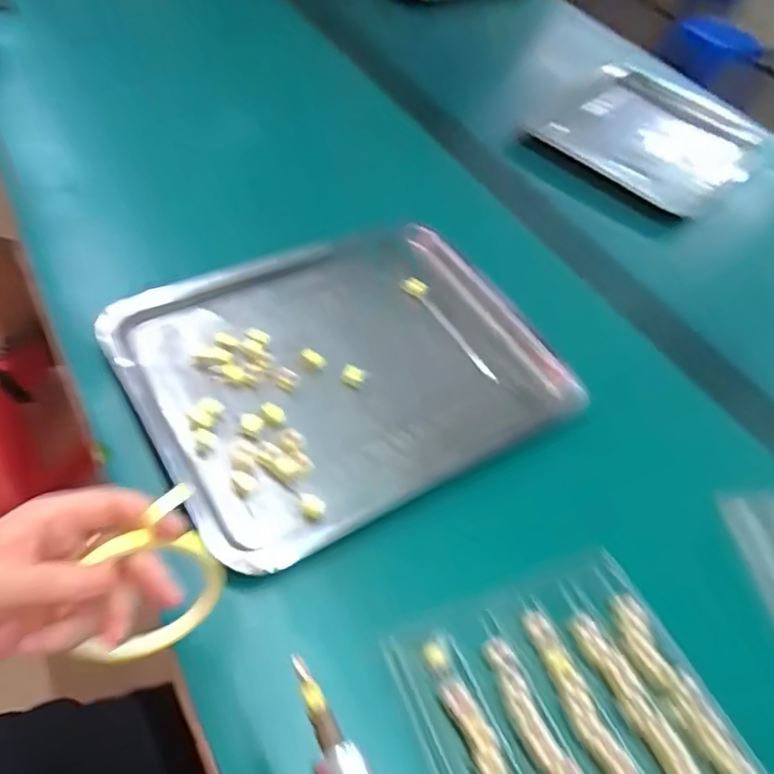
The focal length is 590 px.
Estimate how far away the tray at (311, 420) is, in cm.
56.0
